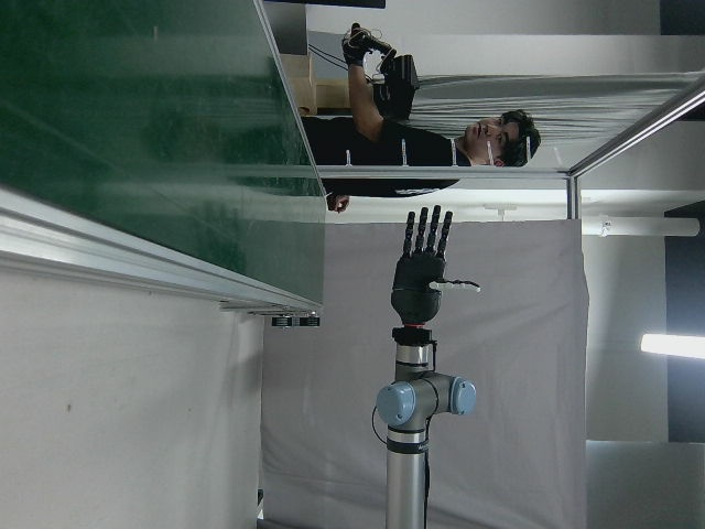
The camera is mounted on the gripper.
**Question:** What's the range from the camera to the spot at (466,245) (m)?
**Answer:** About 1.514 m from the camera.

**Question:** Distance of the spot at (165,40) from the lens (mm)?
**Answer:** 270 mm or so.

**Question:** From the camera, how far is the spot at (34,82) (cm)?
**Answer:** The depth is 16.5 cm.

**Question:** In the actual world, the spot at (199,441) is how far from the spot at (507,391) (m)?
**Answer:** ~0.885 m

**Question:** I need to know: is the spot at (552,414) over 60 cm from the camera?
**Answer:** yes

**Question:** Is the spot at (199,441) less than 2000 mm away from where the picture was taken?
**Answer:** yes

